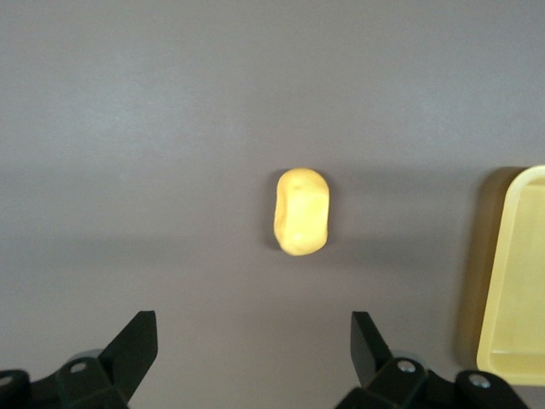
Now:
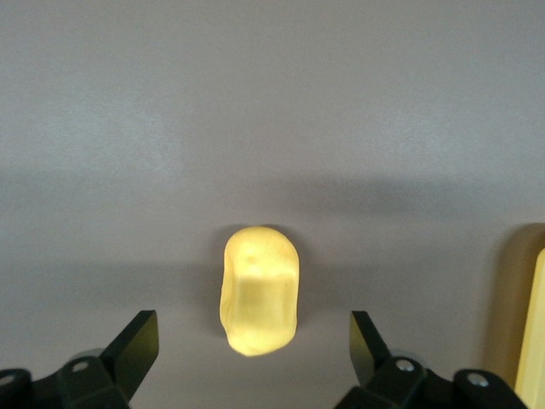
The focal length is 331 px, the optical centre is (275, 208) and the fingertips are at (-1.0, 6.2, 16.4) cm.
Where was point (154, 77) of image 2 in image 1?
[227, 65]
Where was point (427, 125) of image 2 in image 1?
[422, 94]
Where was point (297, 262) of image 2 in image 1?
[328, 191]
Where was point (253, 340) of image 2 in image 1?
[298, 241]
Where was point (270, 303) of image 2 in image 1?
[311, 216]
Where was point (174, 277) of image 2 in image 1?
[240, 206]
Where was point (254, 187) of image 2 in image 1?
[297, 141]
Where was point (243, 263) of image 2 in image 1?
[291, 190]
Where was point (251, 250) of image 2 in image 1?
[297, 181]
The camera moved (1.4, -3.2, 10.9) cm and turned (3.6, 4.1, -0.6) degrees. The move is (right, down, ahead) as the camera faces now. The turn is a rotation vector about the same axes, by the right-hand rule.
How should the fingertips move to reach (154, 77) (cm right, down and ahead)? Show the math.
Same point in image 1: (227, 65)
Lens distortion: small
With the camera's turn undone = (227, 65) rotated by (-3.6, -4.1, 0.6) degrees = (205, 87)
Disparity in x = 205 - 154 = 51 px
Pixels from centre = 205 - 275 = -70 px
Depth = (focal length * move right - pixels from centre * move ahead) / disparity = (331 * 1.4 - (-70) * 10.9) / 51 = (463.4 - (-763)) / 51 = 1226.4 / 51 = 24.0 cm
Right of the camera = (x - centre x) * depth / focal length = (154 - 275) * 24.0 / 331 = -8.8 cm
Down from the camera = (y - centre y) * depth / focal length = (77 - 208) * 24.0 / 331 = -9.5 cm
From the fingertips = (right, down, depth) - fingertips = (-8.8, -9.5, 24.0) - (-1.0, 6.2, 16.4) = (-7.8, -15.7, 7.6) cm
Between the fingers? no
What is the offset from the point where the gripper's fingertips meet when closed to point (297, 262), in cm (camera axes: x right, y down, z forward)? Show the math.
Same point in image 1: (328, 191)
Lens distortion: small
With the camera's turn undone = (328, 191) rotated by (-3.6, -4.1, 0.6) degrees = (304, 212)
Disparity in y = 212 - 262 = -50 px
Pixels from centre = 212 - 208 = 4 px
Depth = (focal length * move down - pixels from centre * move ahead) / disparity = (331 * (-3.2) - 4 * 10.9) / (-50) = (-1059.2 - 43.6) / (-50) = -1102.8 / (-50) = 22.1 cm
Right of the camera = (x - centre x) * depth / focal length = (297 - 275) * 22.1 / 331 = 1.5 cm
Down from the camera = (y - centre y) * depth / focal length = (262 - 208) * 22.1 / 331 = 3.6 cm
From the fingertips = (right, down, depth) - fingertips = (1.5, 3.6, 22.1) - (-1.0, 6.2, 16.4) = (2.5, -2.6, 5.7) cm
Between the fingers? no
